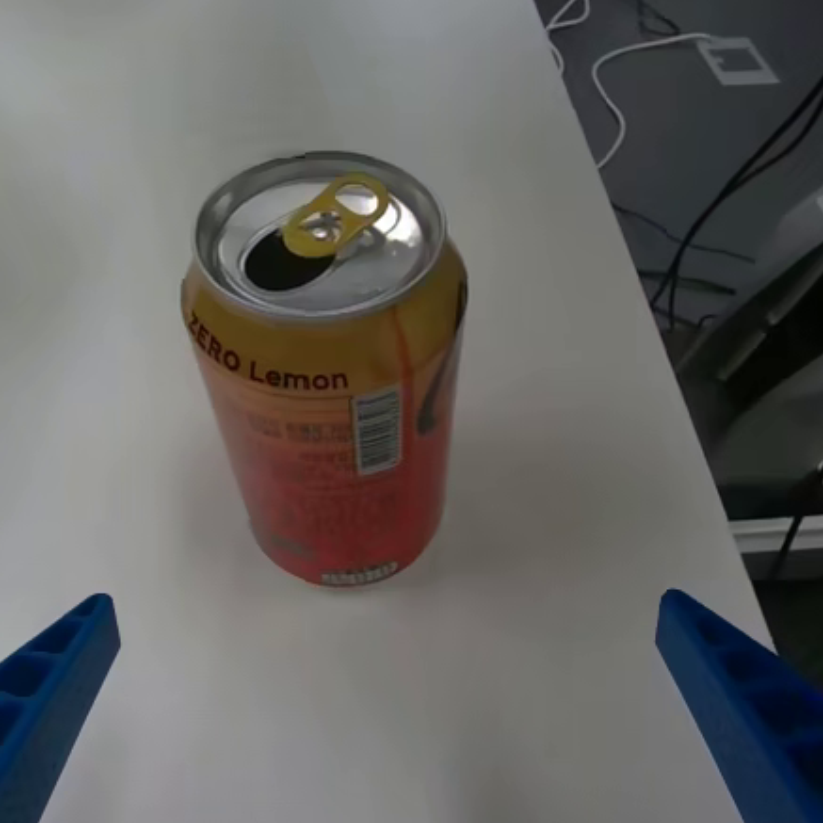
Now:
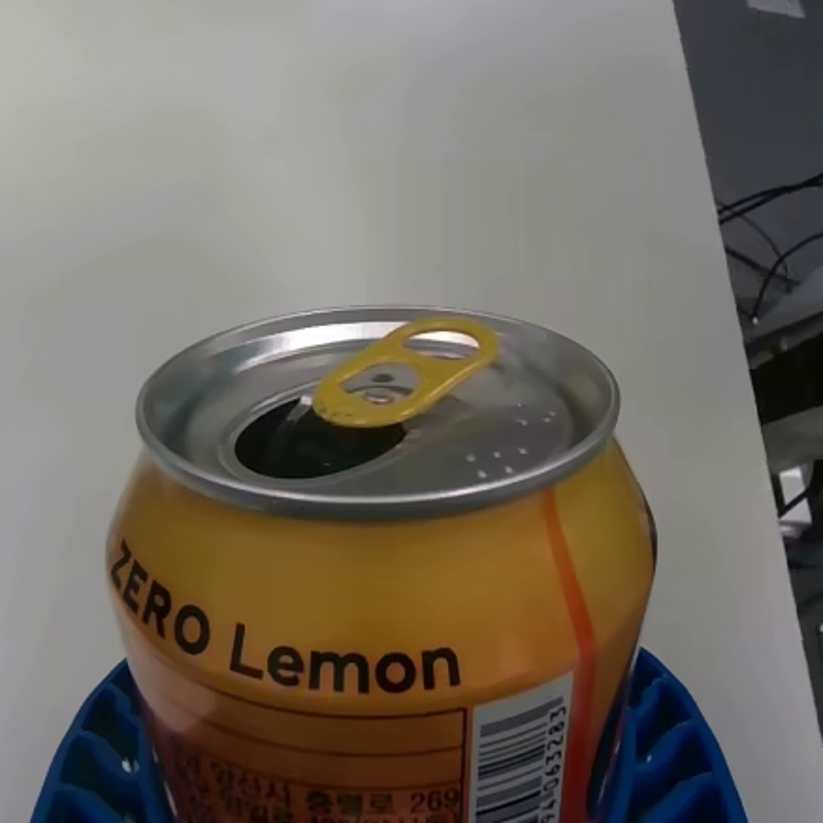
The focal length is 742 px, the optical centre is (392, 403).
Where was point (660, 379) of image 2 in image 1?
[513, 263]
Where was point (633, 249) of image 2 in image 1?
[480, 159]
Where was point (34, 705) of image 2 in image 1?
out of view
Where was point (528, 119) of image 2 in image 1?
[366, 77]
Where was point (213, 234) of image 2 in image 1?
[29, 207]
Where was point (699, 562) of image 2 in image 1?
[570, 432]
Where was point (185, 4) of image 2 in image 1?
[35, 49]
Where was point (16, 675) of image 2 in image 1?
out of view
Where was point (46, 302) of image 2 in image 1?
out of view
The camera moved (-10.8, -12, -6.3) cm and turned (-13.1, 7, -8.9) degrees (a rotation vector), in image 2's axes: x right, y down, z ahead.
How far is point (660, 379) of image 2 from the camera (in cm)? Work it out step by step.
In image 1: (513, 263)
Lens distortion: small
With the camera's turn undone = (513, 263) rotated by (13.1, -7, 8.9) degrees = (461, 95)
Parallax in y = 95 - 379 = -284 px
Pixels from centre = 95 - 403 = -308 px
Depth = (focal length * move down - pixels from centre * move ahead) / parallax = (742 * (-12) - (-308) * (-6.3)) / (-284) = (-8904 - 1940.4) / (-284) = -10844.4 / (-284) = 38.2 cm
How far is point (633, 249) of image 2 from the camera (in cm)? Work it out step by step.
In image 1: (480, 159)
Lens distortion: small
With the camera's turn undone = (480, 159) rotated by (13.1, -7, 8.9) degrees = (448, -32)
Parallax in y = -32 - 249 = -281 px
Pixels from centre = -32 - 403 = -435 px
Depth = (focal length * move down - pixels from centre * move ahead) / parallax = (742 * (-12) - (-435) * (-6.3)) / (-281) = (-8904 - 2740.5) / (-281) = -11644.5 / (-281) = 41.4 cm
